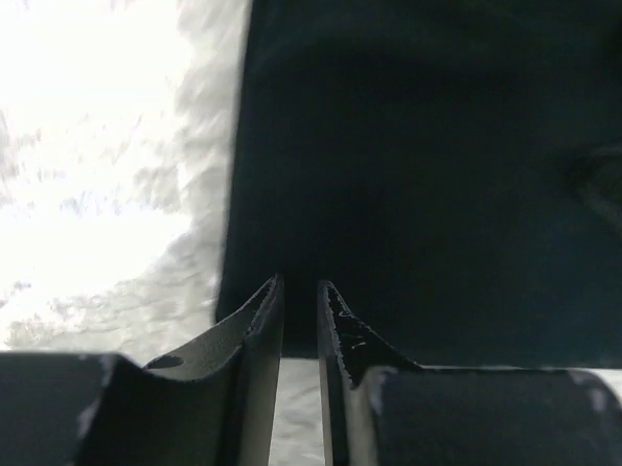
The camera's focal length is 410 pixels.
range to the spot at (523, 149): 16.0 cm
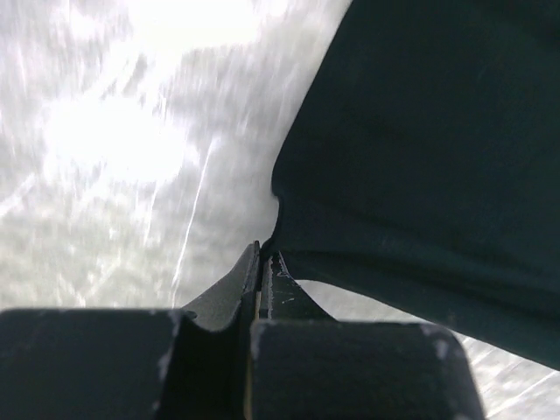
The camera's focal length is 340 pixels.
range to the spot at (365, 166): 20.3 cm
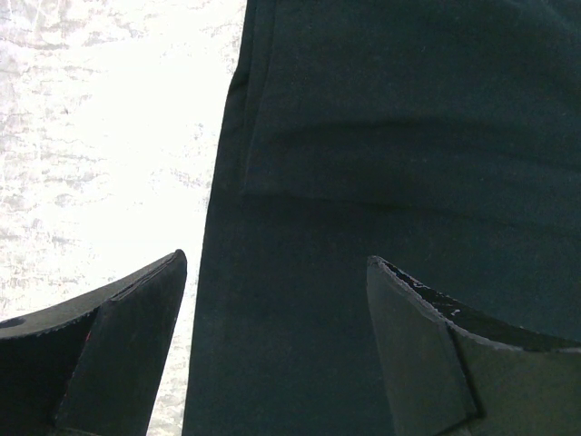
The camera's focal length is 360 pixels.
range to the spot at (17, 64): 19.9 cm
